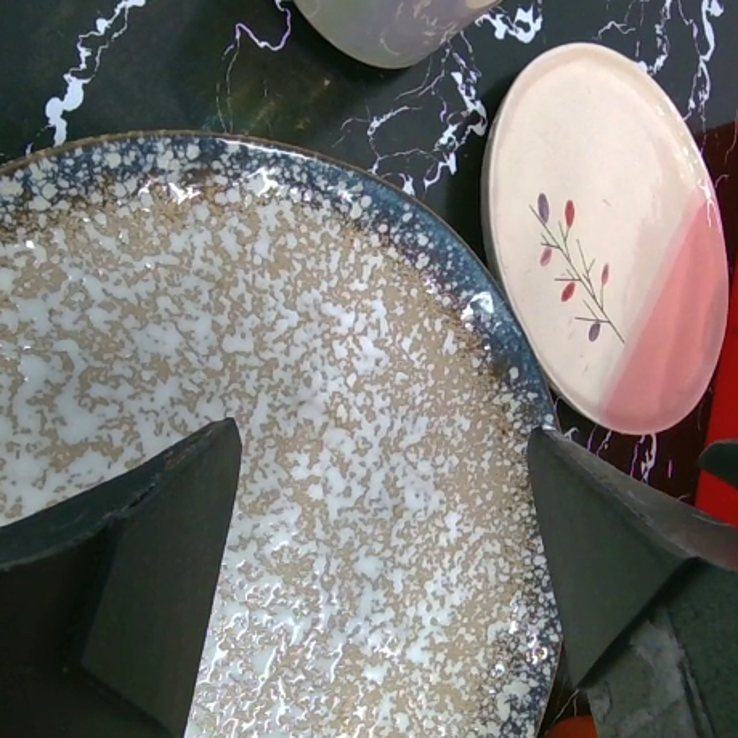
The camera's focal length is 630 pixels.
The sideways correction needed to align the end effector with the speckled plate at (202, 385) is 6.0 centimetres left.
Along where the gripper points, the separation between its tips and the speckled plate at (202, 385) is 4.0 centimetres.
